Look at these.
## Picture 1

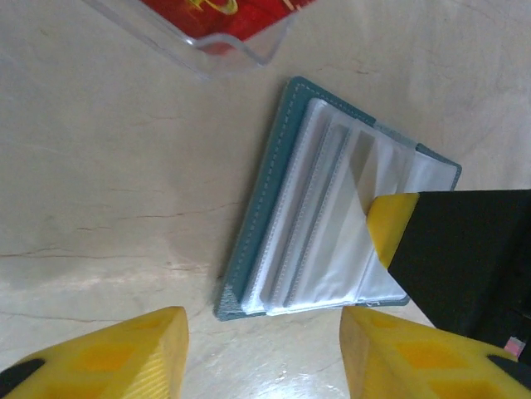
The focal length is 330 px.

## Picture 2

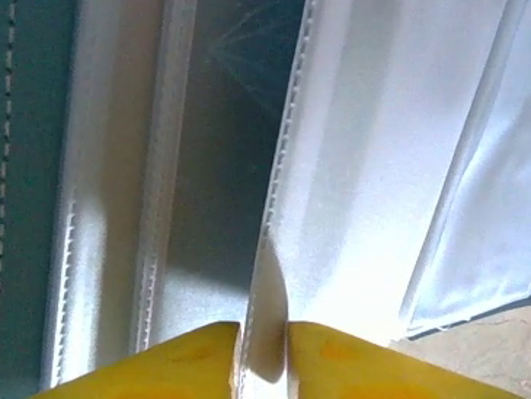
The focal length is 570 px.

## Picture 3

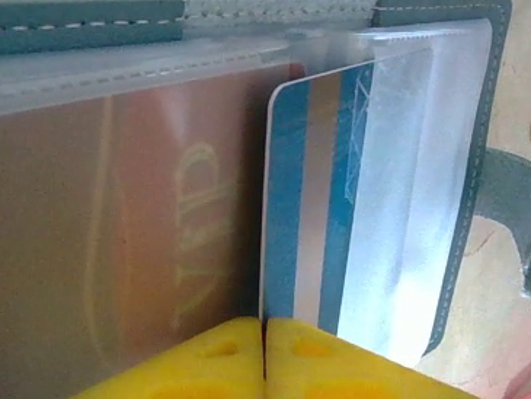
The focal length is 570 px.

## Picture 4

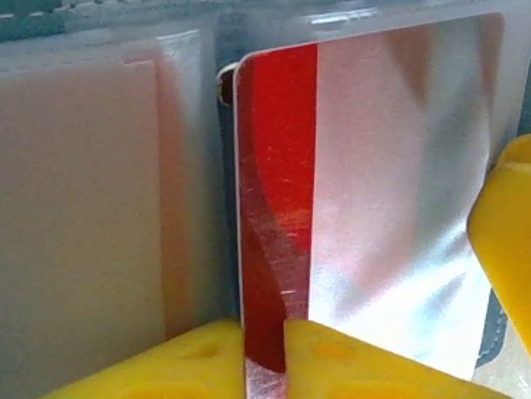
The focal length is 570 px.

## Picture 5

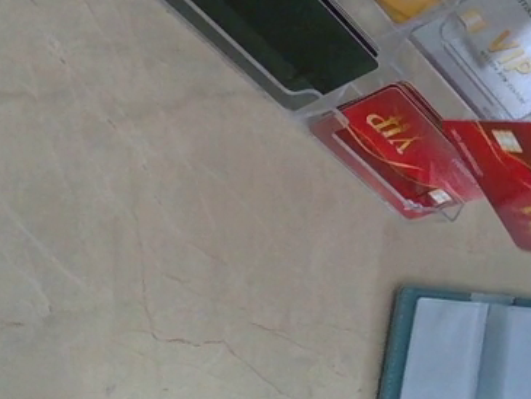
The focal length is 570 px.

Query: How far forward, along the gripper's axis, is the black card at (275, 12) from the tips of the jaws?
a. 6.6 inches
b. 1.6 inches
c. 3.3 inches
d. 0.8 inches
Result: a.
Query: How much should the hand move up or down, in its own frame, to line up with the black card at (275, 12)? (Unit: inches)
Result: up 0.6 inches
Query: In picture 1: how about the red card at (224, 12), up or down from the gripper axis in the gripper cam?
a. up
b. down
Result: a.
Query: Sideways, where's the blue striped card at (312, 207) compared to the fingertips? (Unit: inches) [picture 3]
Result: right 0.3 inches
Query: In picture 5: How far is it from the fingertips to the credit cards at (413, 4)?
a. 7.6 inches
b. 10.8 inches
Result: a.
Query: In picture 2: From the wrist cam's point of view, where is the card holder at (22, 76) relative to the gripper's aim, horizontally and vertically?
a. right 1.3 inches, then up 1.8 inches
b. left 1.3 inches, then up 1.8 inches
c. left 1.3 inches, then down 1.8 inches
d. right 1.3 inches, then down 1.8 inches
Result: b.
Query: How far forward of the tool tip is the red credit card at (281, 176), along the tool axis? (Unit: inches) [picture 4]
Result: 0.3 inches
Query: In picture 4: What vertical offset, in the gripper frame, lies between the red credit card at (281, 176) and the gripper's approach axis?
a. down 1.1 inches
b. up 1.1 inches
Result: b.
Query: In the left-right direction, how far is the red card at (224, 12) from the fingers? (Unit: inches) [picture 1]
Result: left 0.4 inches
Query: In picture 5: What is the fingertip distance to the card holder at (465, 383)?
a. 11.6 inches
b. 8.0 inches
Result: a.
